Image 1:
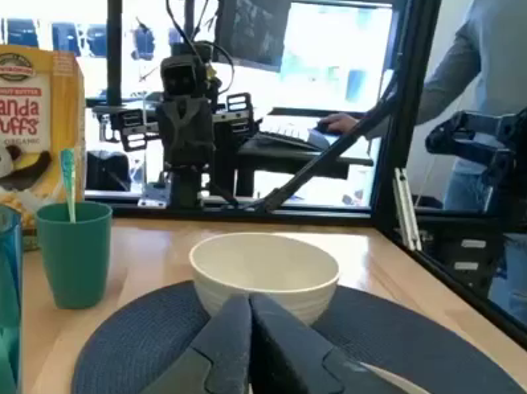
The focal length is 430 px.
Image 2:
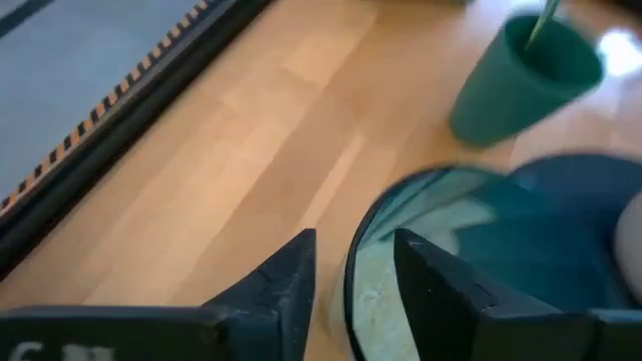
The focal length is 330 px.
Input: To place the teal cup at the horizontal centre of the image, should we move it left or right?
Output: Left
